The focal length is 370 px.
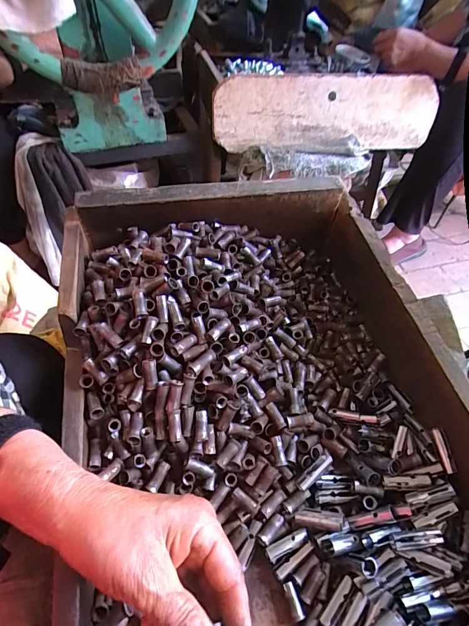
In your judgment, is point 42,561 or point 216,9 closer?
point 42,561

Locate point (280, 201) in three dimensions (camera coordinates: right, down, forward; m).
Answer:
(0.053, -0.128, 0.422)

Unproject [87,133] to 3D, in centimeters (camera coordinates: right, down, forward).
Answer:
(-29.1, -35.7, 72.8)

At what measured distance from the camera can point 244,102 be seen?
745 millimetres

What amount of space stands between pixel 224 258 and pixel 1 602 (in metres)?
0.34

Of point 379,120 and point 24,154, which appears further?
point 379,120

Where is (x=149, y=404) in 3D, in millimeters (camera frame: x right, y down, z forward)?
(-73, 79, 317)

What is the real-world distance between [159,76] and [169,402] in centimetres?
83.4

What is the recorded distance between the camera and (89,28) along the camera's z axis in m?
0.61

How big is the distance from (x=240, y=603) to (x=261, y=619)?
0.10 m

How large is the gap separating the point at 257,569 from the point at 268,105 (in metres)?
0.79

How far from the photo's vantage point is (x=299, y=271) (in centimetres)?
46.1

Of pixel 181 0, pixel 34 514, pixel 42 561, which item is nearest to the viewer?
pixel 34 514

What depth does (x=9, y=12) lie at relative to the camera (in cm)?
52.7

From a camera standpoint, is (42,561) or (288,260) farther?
(288,260)

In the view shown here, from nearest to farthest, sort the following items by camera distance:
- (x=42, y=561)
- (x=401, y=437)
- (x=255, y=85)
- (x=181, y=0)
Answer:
1. (x=42, y=561)
2. (x=401, y=437)
3. (x=181, y=0)
4. (x=255, y=85)

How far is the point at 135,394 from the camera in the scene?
30.4cm

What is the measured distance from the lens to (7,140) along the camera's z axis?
29.88 inches

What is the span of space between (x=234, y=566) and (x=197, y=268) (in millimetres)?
251

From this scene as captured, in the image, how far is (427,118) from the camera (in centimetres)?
83.4

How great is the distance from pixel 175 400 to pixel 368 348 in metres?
0.23

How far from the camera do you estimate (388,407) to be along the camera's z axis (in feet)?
1.18

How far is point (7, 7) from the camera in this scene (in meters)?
0.53
